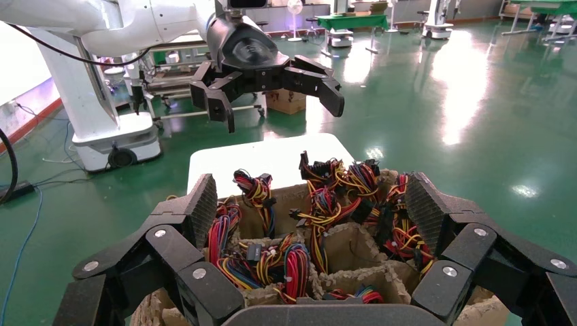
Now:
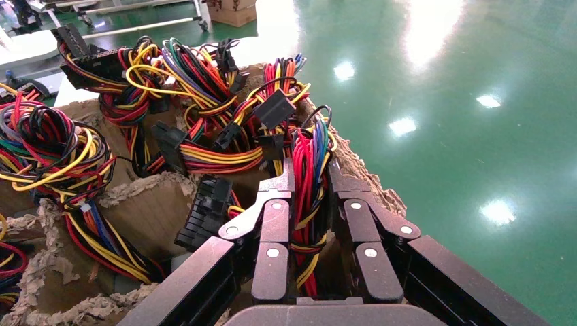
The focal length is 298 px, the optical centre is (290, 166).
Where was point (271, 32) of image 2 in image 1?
[318, 120]
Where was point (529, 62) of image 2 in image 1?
[557, 159]
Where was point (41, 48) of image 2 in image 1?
[140, 126]
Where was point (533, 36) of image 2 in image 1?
[558, 135]
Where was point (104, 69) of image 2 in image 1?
[318, 171]
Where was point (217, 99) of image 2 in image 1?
[371, 189]
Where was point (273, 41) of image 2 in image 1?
[321, 128]
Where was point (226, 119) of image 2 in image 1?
[373, 198]
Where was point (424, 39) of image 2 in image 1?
[456, 133]
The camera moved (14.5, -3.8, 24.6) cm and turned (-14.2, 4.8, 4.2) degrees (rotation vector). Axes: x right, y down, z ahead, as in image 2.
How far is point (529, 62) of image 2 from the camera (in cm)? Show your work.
In image 1: (557, 159)
Lens distortion: small
With the camera's turn undone = (557, 159) rotated by (14.2, -4.8, -4.2) degrees = (522, 68)
Shift in x = 522 - 529 = -7 px, too small to triangulate
Depth by eye: about 203.3 cm
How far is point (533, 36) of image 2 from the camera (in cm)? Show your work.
In image 1: (558, 135)
Lens distortion: small
With the camera's turn undone = (558, 135) rotated by (14.2, -4.8, -4.2) degrees = (526, 43)
Shift in x = 526 - 533 = -7 px, too small to triangulate
Depth by eye: about 230.0 cm
